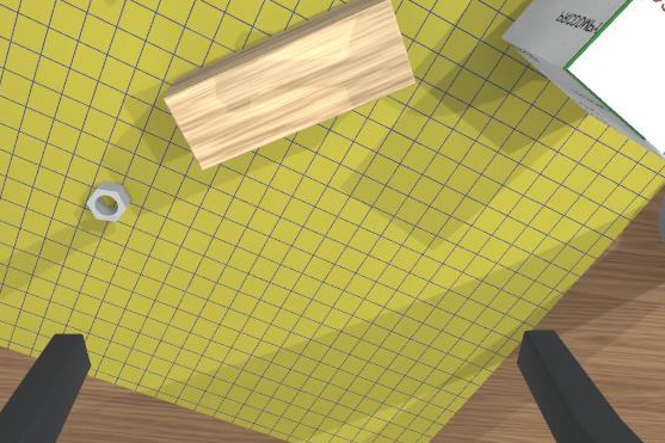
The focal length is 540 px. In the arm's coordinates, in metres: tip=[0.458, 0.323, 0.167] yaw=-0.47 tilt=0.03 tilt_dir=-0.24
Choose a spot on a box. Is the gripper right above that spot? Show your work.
Box: pixel (602, 45)
Going straight down, the gripper lands at: (288, 126)
Error right in the picture ≈ 0.121 m
Error up in the picture ≈ 0.039 m
Picture right, in the arm's axes = (cos(yaw), sin(yaw)) = (cos(-0.47), sin(-0.47)) = (0.892, -0.453)
Picture up, in the arm's axes = (-sin(yaw), cos(yaw)) = (0.453, 0.892)
Move = error right × picture right + error up × picture up = 0.121 × (0.892, -0.453) + 0.039 × (0.453, 0.892) = (0.126, -0.020) m
New position = tip + move = (0.458, 0.323) + (0.126, -0.020) = (0.584, 0.303) m
Distance to move = √(0.126² + (-0.020)²) = 0.128 m
Lined up (within 0.02 m)? 0.128 ≥ 0.02, so no
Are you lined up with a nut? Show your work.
Nut: pixel (104, 209)
Going straight down, the gripper lands at: (288, 126)
Error right in the picture ≈ -0.106 m
Error up in the picture ≈ -0.058 m
Picture right, in the arm's axes = (cos(yaw), sin(yaw)) = (cos(-0.47), sin(-0.47)) = (0.892, -0.453)
Picture up, in the arm's axes = (-sin(yaw), cos(yaw)) = (0.453, 0.892)
Move = error right × picture right + error up × picture up = -0.106 × (0.892, -0.453) + (-0.058) × (0.453, 0.892) = (-0.121, -0.004) m
New position = tip + move = (0.458, 0.323) + (-0.121, -0.004) = (0.337, 0.319) m
Distance to move = √((-0.121)² + (-0.004)²) = 0.121 m
Lined up (within 0.02 m)? 0.121 ≥ 0.02, so no
